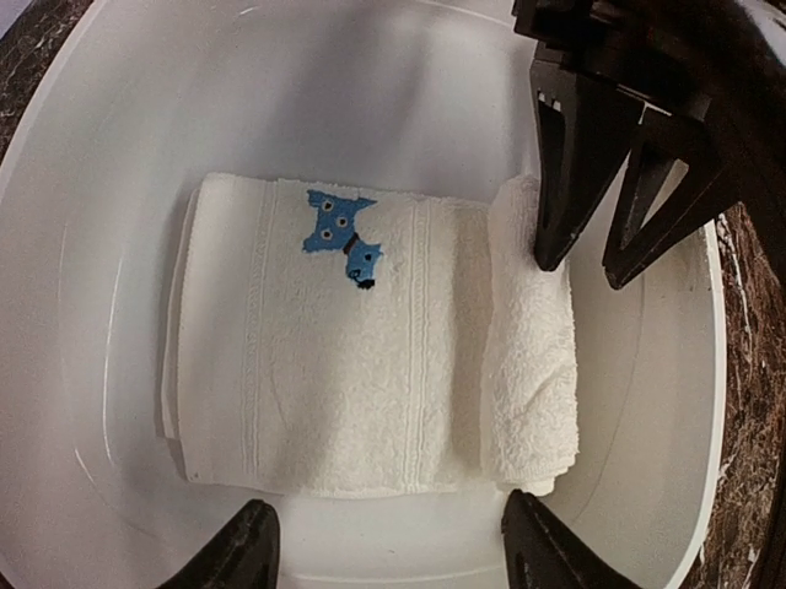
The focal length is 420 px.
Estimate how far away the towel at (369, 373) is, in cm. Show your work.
Physical span ≈ 13.7 cm
Edges: (367, 496), (372, 191)
Span in the image = sqrt((372 - 367)^2 + (496 - 191)^2) = 305 px
Depth = focal length * physical span / span in the image = 420 * 13.7 / 305 = 18.9 cm
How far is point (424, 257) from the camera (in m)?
0.191
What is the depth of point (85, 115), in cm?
14.7
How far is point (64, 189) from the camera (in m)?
0.144
